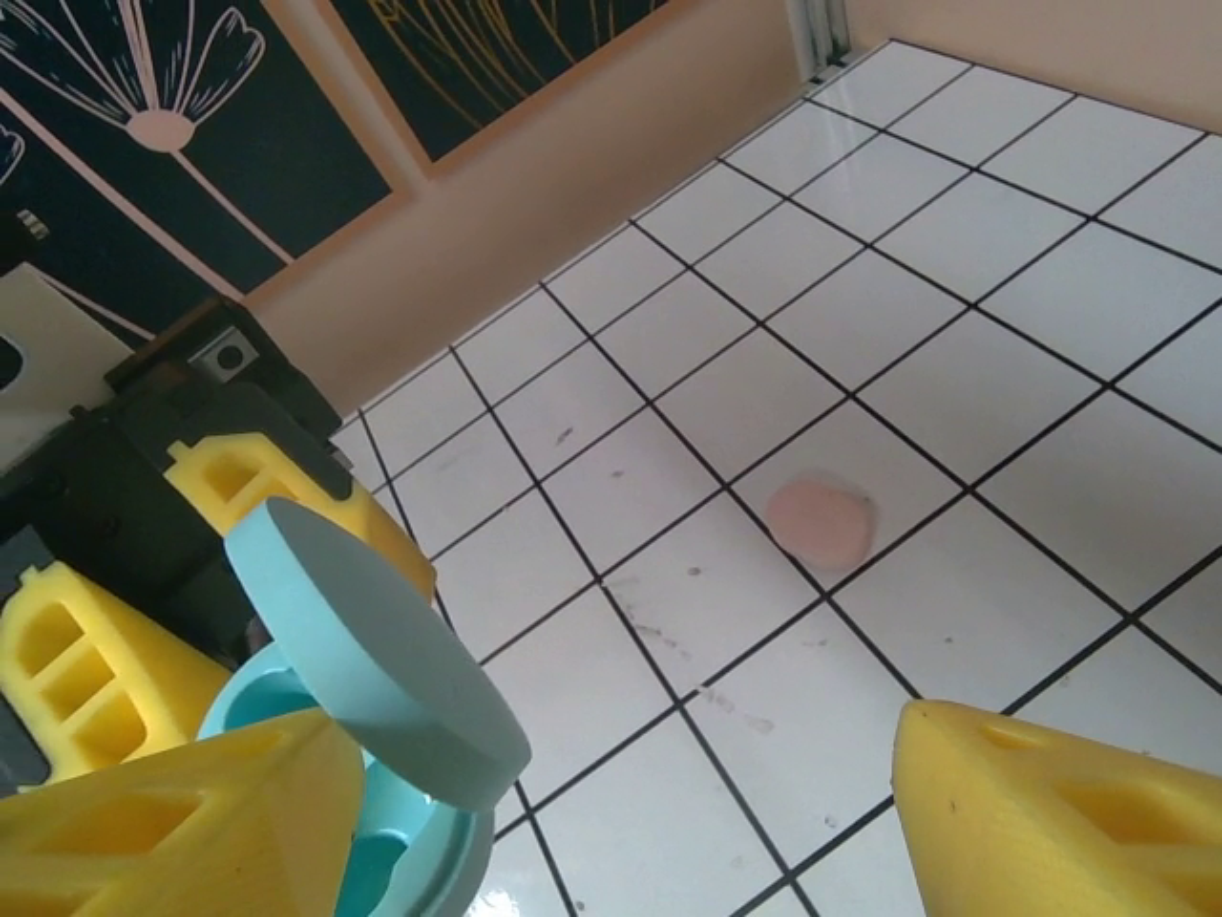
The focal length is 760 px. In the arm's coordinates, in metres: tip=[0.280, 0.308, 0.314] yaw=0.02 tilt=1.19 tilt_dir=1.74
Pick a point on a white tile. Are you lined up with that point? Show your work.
White tile: pixel (1117, 491)
Where the gripper would land, going straight down: below the image
Offset right in the image ≈ 0.167 m
Offset up in the image ≈ 0.205 m
Image right, in the arm's axes = (cos(yaw), sin(yaw)) = (cos(0.02), sin(0.02)) = (1.000, 0.020)
Image up, in the arm's axes = (-sin(yaw), cos(yaw)) = (-0.020, 1.000)
Move = offset right × image right + offset up × image up = 0.167 × (1.000, 0.020) + 0.205 × (-0.020, 1.000) = (0.163, 0.208) m
New position = tip + move = (0.280, 0.308) + (0.163, 0.208) = (0.443, 0.516) m
Distance to move = √(0.163² + 0.208²) = 0.264 m
Lined up (within 0.02 m)? 0.264 ≥ 0.02, so no
